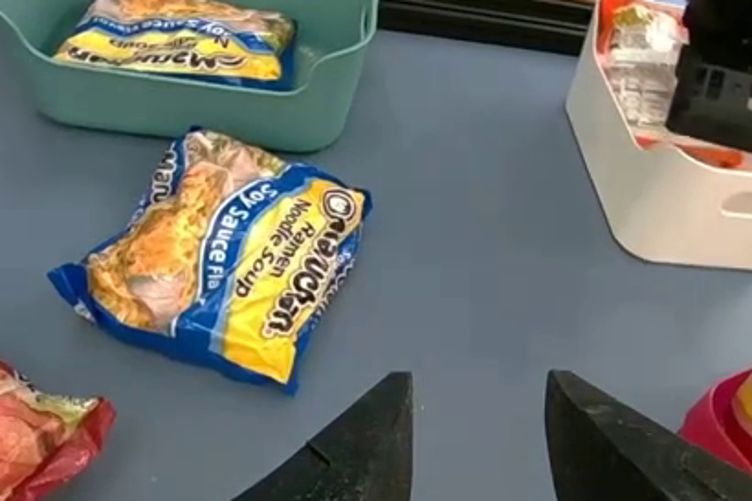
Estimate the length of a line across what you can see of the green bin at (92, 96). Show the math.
Real size: about 17.7 cm
Opposite edges: (17, 63), (362, 63)
Size in the image = 362 - 17 = 345 px
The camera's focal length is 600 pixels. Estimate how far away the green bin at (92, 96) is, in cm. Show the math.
Distance from the camera = focal length * real size / size in the image = 600 * 17.7 / 345 = 30.8 cm
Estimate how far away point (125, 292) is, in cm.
25.2
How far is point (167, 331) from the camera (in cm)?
25.1
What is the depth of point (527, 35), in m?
0.51
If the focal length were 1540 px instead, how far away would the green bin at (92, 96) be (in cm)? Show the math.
Distance from the camera = focal length * real size / size in the image = 1540 * 17.7 / 345 = 79.0 cm
